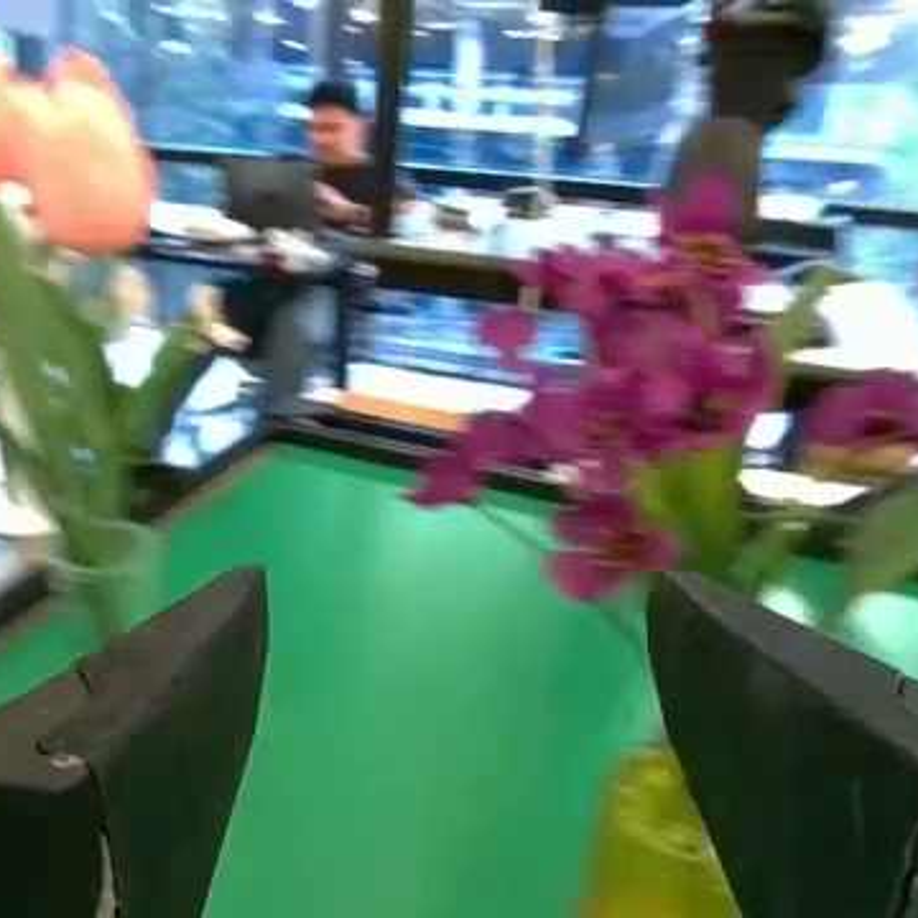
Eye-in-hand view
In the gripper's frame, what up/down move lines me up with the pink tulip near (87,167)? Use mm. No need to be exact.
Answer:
You'd move 56 millimetres up.
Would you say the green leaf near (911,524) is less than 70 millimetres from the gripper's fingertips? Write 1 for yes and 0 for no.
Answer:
0
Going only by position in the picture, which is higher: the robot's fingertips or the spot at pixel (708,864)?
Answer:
The robot's fingertips are higher in the picture.
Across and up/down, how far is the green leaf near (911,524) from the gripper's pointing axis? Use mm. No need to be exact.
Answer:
The gripper should go 134 millimetres right and 35 millimetres down.
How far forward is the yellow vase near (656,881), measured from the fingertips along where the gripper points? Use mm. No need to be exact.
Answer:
That'd be 124 millimetres.
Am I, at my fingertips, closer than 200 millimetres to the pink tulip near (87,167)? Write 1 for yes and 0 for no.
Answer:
1
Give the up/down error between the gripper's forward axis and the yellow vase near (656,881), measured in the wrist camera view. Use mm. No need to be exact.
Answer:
It's 179 millimetres down.
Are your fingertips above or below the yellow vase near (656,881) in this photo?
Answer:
The fingertips appear above the yellow vase near (656,881) in the photo.
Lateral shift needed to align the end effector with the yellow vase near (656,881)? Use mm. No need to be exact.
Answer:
That's 85 millimetres right.
